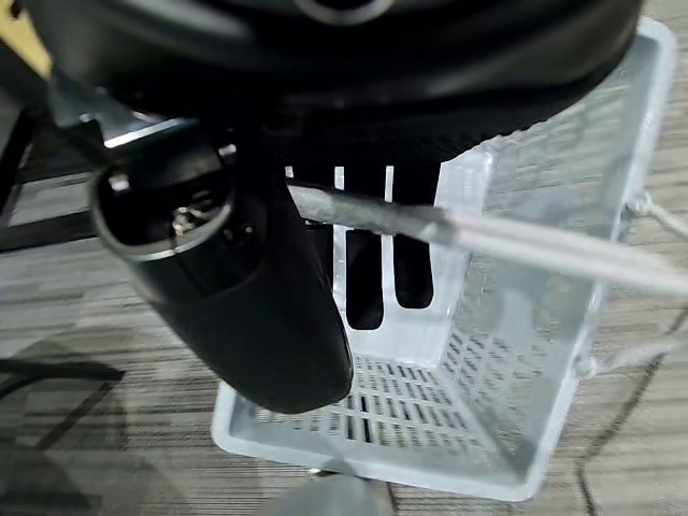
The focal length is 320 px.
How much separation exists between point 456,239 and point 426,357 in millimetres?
347

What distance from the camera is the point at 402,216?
0.103 m

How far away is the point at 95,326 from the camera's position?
803 millimetres

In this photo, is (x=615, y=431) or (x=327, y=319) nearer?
(x=327, y=319)

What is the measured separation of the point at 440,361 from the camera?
410mm

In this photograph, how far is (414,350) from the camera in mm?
424

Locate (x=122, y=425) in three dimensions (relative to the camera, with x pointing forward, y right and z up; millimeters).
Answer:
(689, -473, -336)

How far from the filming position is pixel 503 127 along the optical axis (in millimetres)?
63

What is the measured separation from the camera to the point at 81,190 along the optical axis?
99.5 centimetres

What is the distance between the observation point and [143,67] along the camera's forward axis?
42 mm

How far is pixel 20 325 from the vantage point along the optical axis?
856mm

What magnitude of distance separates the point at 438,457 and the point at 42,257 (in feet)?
3.873

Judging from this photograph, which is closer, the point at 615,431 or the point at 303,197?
the point at 303,197

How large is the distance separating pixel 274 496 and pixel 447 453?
0.455m

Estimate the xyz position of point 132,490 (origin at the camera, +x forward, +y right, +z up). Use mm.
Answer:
(635, -417, -441)

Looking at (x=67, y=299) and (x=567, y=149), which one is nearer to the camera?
(x=567, y=149)

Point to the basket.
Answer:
[473,420]

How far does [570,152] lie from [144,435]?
85.1cm
